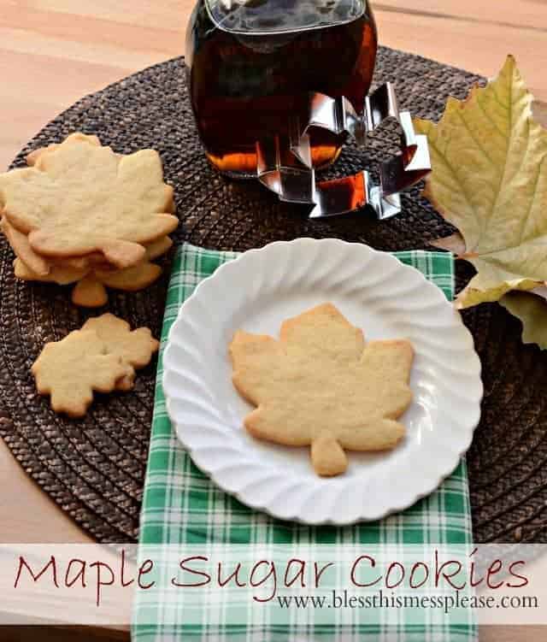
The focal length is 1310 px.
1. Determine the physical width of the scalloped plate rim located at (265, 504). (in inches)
6.5 in
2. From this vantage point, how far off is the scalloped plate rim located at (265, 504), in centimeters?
65.4 cm
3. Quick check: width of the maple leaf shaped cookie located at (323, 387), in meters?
0.094 m
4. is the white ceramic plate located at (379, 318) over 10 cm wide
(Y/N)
Y
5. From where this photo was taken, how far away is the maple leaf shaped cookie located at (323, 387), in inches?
27.0 in
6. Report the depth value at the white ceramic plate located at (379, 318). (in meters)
0.732 m
